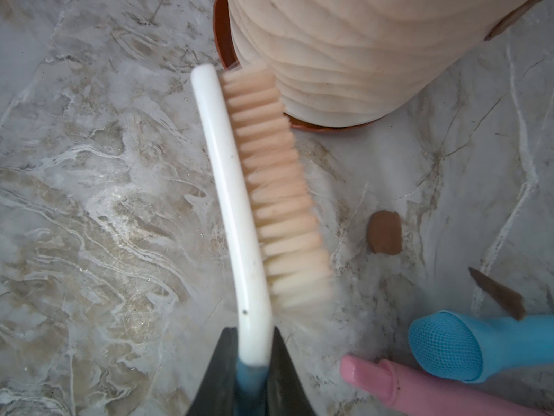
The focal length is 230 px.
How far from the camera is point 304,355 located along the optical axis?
0.220 metres

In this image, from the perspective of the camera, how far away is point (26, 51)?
21.8 centimetres

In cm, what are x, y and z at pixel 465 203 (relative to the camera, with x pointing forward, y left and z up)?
(25.8, -18.8, 0.4)

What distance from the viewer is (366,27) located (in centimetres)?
12.0

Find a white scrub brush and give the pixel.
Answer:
[241,202]

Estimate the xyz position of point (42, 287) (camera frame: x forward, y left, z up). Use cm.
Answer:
(19.6, 22.2, -7.0)

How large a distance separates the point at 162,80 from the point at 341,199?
21.9 cm

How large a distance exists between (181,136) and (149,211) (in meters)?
0.077

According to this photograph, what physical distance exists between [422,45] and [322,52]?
0.167ft

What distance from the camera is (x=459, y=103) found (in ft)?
0.890

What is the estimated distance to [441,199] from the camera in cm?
25.5

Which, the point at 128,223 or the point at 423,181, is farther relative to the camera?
the point at 423,181

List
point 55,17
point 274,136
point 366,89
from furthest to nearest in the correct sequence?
point 55,17
point 366,89
point 274,136

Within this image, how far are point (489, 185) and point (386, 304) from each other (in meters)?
0.157

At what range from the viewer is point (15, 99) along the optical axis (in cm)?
21.1

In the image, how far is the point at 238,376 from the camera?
0.208ft

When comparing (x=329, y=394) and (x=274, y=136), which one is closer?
(x=274, y=136)

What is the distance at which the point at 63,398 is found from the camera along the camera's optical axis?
7.43 inches
